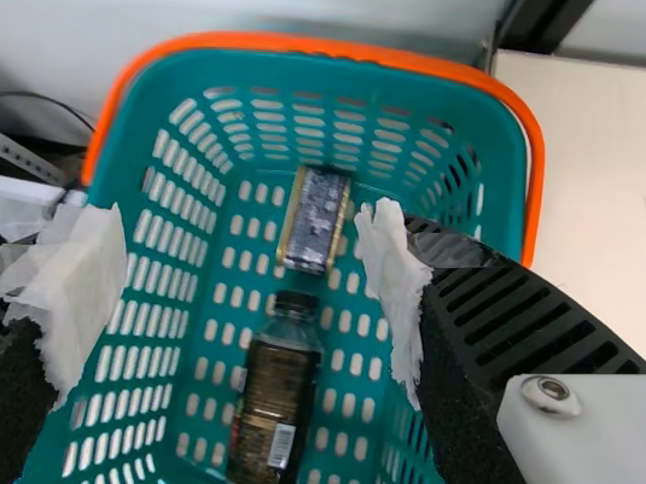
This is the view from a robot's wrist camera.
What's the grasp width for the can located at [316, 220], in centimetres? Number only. 5.1
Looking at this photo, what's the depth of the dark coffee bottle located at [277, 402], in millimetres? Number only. 383
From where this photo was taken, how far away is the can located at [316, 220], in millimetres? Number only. 429
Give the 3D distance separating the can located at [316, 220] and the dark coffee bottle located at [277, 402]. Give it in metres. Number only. 0.160
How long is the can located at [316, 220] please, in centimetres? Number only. 9.9
